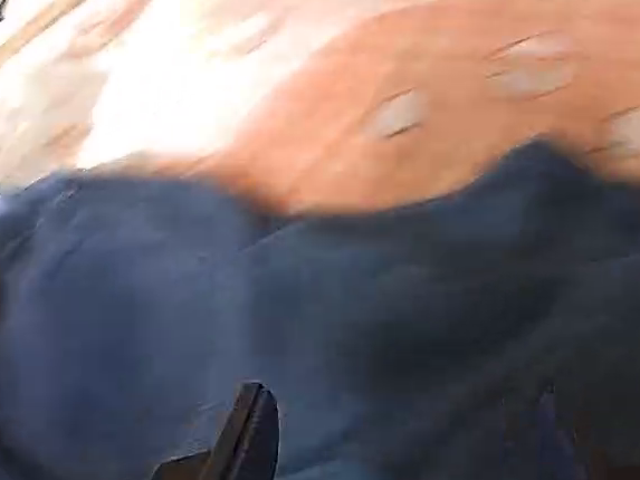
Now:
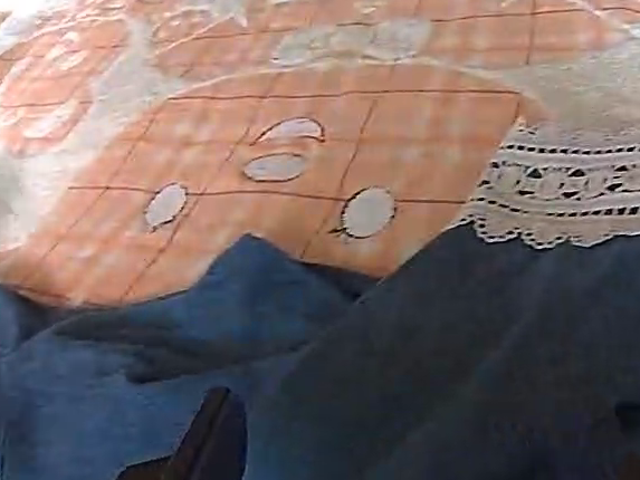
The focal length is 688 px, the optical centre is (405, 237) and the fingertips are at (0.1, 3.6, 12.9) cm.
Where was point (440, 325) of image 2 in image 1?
out of view
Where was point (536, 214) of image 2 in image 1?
out of view
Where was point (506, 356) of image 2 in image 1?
out of view
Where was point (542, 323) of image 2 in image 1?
out of view
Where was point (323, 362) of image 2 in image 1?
out of view
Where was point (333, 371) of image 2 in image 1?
out of view
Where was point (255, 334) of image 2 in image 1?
[562, 240]
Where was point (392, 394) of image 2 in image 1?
out of view
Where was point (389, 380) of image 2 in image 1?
out of view
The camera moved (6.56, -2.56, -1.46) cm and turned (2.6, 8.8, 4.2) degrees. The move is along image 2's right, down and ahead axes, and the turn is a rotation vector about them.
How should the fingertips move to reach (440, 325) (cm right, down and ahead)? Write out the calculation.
Same point in image 1: out of view, so can't triangulate
Depth by eye ≈ 20.5 cm
Right of the camera = (x − centre x) × depth ÷ focal length = (440 − 405) × 20.5 ÷ 688 = 1.0 cm
Down from the camera = (y − centre y) × depth ÷ focal length = (325 − 237) × 20.5 ÷ 688 = 2.6 cm
From the fingertips = (right, down, depth) − fingertips = (1.0, 2.6, 20.5) − (0.1, 3.6, 12.9) = (0.9, -1.0, 7.6) cm
If I closed now, would that point be between the fingertips? no
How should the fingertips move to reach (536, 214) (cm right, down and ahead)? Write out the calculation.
Same point in image 1: out of view, so can't triangulate
Depth by eye ≈ 24.9 cm
Right of the camera = (x − centre x) × depth ÷ focal length = (536 − 405) × 24.9 ÷ 688 = 4.7 cm
Down from the camera = (y − centre y) × depth ÷ focal length = (214 − 237) × 24.9 ÷ 688 = -0.8 cm
From the fingertips = (right, down, depth) − fingertips = (4.7, -0.8, 24.9) − (0.1, 3.6, 12.9) = (4.6, -4.4, 12.0) cm
If I closed now, would that point be between the fingertips? no
